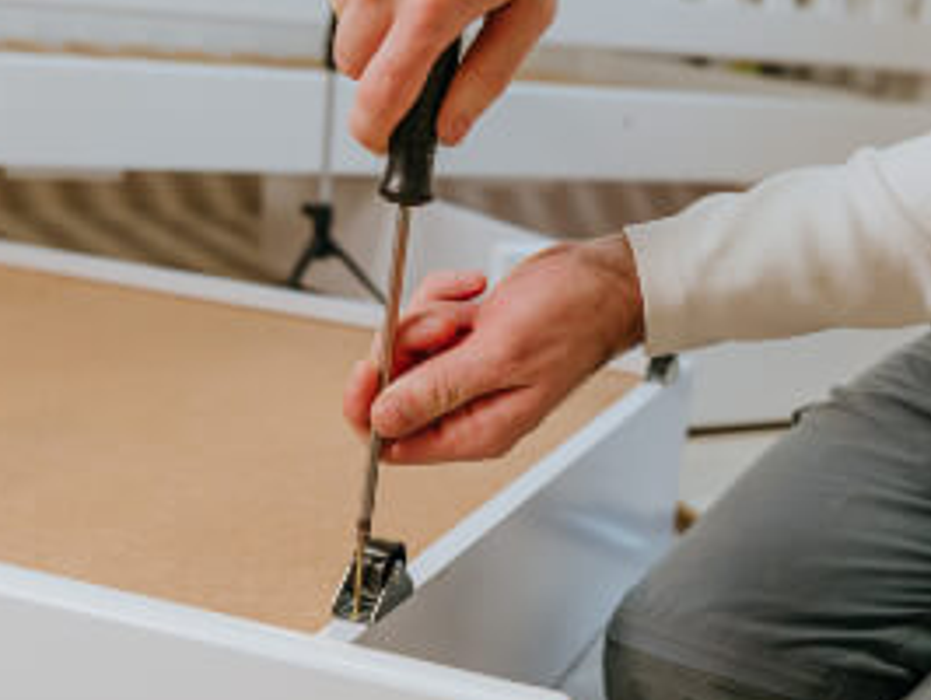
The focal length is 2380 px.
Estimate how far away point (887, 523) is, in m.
1.24
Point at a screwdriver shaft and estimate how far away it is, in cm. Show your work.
Pixel: (383, 383)
Edges: (355, 607), (404, 208)
Size in pixels = √((404 − 355)² + (607 − 208)²) = 402 px
Physical size ≈ 15.3 cm
Depth = focal length × physical size ÷ size in pixels = 2380 × 15.3 ÷ 402 = 90.6 cm
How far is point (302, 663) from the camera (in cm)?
87.0
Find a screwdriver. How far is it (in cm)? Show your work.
Pixel: (404, 201)
Edges: (362, 614), (453, 40)
Size in pixels = √((453 − 362)² + (614 − 40)²) = 581 px
Physical size ≈ 21.6 cm
Depth = focal length × physical size ÷ size in pixels = 2380 × 21.6 ÷ 581 = 88.5 cm
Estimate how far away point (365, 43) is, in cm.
89.4
